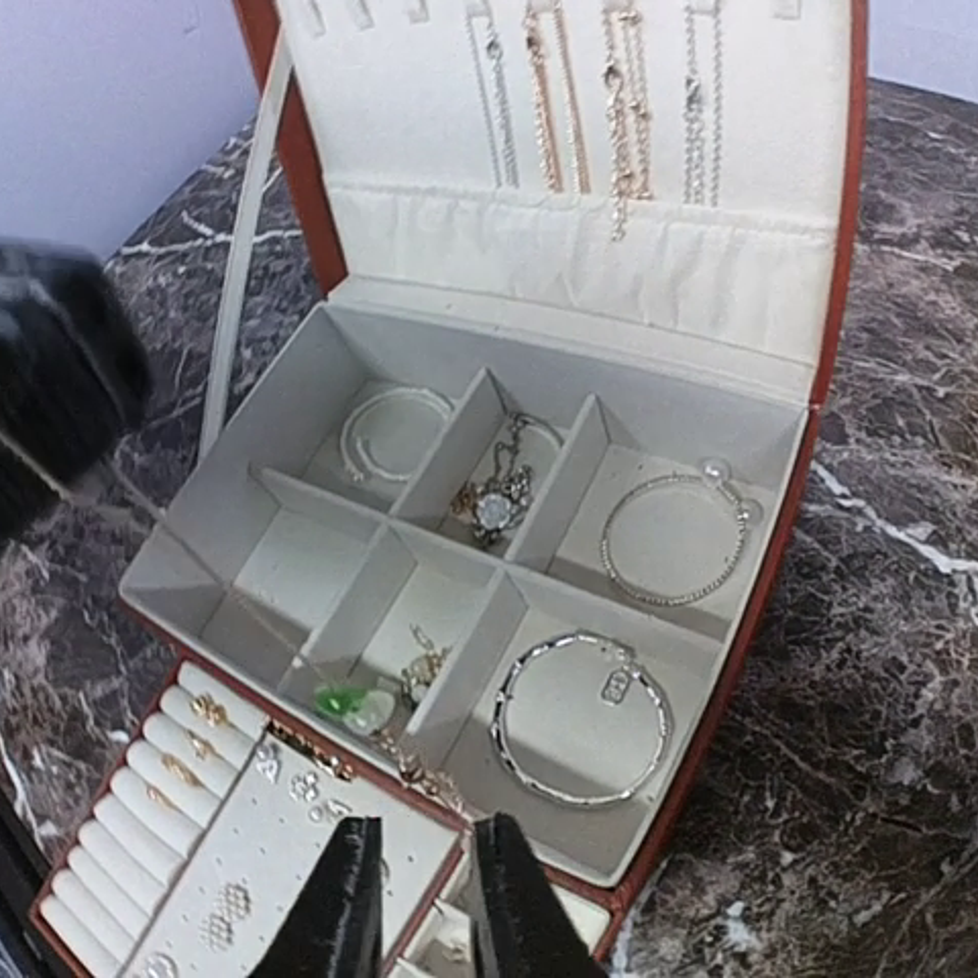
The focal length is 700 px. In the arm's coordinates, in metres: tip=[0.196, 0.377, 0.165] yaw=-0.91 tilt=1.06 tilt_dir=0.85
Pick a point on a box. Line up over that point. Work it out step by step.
Box: at (549, 314)
Spot straight below the gripper: (570, 872)
Error right in the image ~ 0.021 m (as if seen from straight overhead; perspective puts the point's pixel left of the landing spot)
Error up in the image ~ 0.200 m
Image right, in the arm's axes = (cos(yaw), sin(yaw)) = (cos(-0.91), sin(-0.91)) = (0.614, -0.790)
Image up, in the arm's axes = (-sin(yaw), cos(yaw)) = (0.790, 0.614)
Move = error right * image right + error up * image up = 0.021 * (0.614, -0.790) + 0.200 * (0.790, 0.614) = (0.171, 0.106) m
Goal = tip + move = (0.196, 0.377) + (0.171, 0.106) = (0.367, 0.483) m
Distance to move = sqrt(0.171**2 + 0.106**2) = 0.201 m
Lined up to begin with (within 0.02 m)? 0.201 >= 0.02, so no
